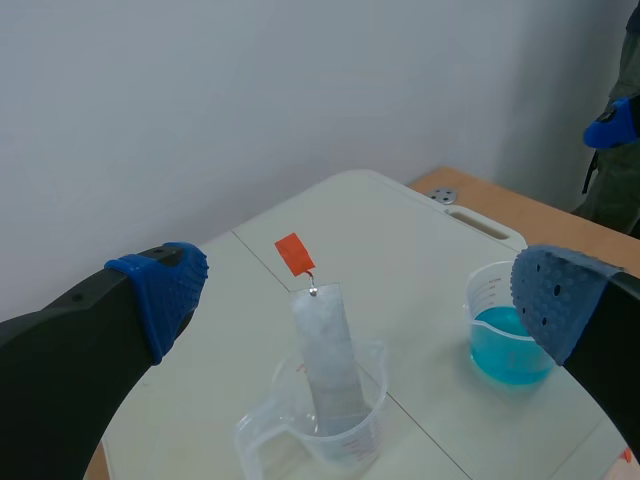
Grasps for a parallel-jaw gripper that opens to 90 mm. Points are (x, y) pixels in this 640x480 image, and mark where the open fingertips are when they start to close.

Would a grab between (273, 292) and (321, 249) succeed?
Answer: Yes

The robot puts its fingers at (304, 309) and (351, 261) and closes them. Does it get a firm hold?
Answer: No

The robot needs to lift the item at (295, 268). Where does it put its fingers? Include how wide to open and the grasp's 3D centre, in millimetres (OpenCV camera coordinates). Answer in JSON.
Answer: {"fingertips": [[278, 283], [317, 257]], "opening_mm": 39, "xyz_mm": [-20, 18, 317]}

